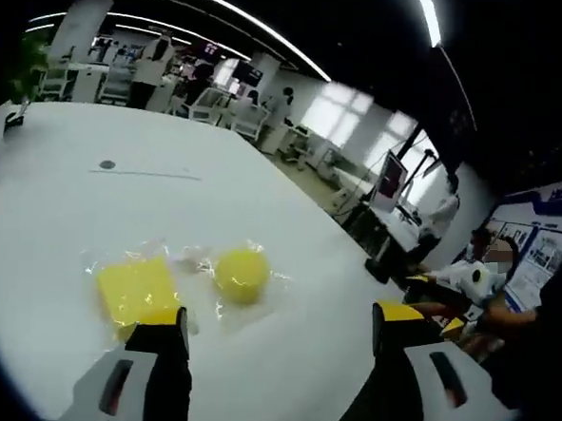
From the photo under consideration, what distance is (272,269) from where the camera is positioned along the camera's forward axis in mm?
353

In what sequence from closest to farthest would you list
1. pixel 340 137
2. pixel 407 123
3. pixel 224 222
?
pixel 224 222, pixel 407 123, pixel 340 137

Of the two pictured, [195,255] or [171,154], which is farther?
[171,154]

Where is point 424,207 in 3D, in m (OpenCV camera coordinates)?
(3.052, -0.078, 3.505)

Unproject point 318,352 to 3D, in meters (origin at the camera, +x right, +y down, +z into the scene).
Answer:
(0.056, 0.212, 0.244)

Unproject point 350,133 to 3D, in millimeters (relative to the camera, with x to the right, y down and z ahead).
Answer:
(1759, -1962, 4656)

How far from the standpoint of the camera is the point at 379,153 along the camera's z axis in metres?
4.272

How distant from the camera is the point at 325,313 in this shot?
32.2cm

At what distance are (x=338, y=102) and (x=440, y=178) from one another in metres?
3.287

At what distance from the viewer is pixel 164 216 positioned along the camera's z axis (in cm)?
31.2

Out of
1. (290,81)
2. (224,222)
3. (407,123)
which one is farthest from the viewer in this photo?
(290,81)

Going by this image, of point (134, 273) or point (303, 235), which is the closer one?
point (134, 273)

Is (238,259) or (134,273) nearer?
(134,273)

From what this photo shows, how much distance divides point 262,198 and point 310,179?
397.6 centimetres

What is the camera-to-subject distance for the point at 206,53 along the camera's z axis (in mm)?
2243

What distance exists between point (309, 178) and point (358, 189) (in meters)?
2.542

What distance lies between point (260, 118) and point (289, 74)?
13.311 ft

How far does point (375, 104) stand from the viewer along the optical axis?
4250 millimetres

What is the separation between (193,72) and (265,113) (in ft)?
4.219

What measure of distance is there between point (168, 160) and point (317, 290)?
482 mm

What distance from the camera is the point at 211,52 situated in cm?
228.1

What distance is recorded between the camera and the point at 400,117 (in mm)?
3918

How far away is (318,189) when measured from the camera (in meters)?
3.995
